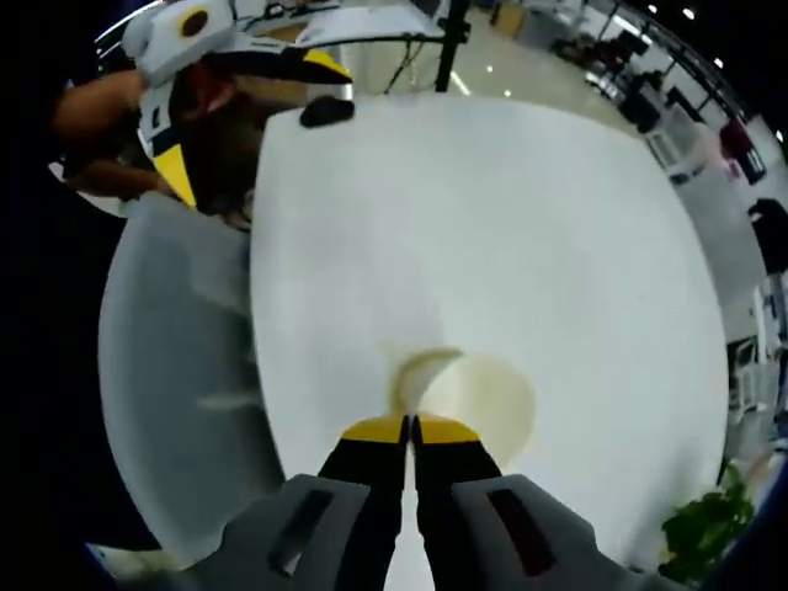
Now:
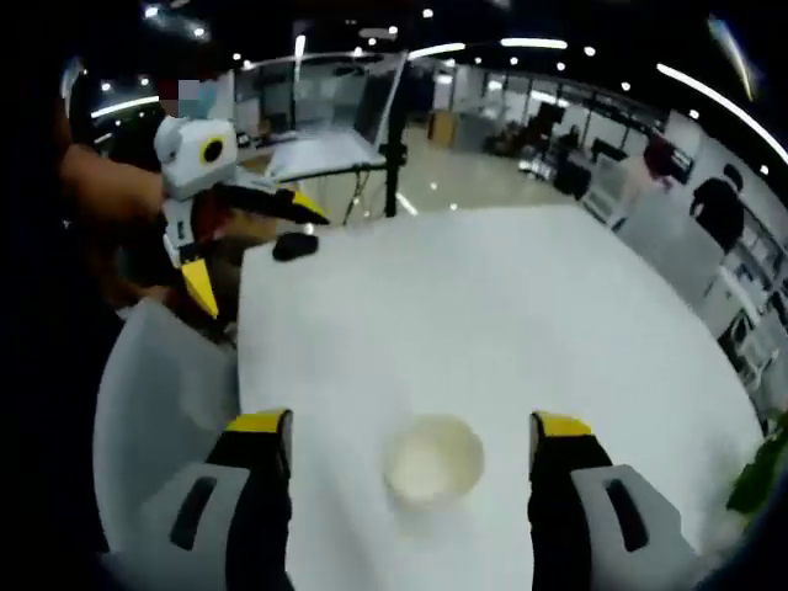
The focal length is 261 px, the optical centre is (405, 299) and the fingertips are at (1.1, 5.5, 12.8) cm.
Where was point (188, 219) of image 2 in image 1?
[167, 103]
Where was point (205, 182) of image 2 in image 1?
[188, 58]
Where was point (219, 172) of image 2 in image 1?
[206, 43]
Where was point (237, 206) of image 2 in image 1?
[238, 72]
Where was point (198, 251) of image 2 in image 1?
[176, 137]
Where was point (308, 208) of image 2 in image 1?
[328, 67]
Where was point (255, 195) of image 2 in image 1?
[258, 57]
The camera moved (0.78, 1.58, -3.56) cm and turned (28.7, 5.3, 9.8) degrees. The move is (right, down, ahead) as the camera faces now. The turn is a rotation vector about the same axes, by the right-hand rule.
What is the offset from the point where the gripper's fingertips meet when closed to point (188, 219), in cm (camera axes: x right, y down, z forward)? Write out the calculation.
Match in image 1: (167, 103)
Lens distortion: too large to triangulate
Depth: about 16.6 cm
Right of the camera: about -19.5 cm
Down from the camera: about -7.2 cm
Offset = (right, down, depth) - fingertips = (-19.5, -7.2, 16.6) - (1.1, 5.5, 12.8) = (-20.6, -12.7, 3.8) cm
Would closing now pinch that exact spot? no
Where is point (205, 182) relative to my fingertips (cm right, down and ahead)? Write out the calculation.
Match in image 1: (188, 58)
Lens distortion: too large to triangulate
Depth: about 17.4 cm
Right of the camera: about -19.1 cm
Down from the camera: about -11.1 cm
Offset = (right, down, depth) - fingertips = (-19.1, -11.1, 17.4) - (1.1, 5.5, 12.8) = (-20.2, -16.6, 4.6) cm
Would closing now pinch that exact spot? no
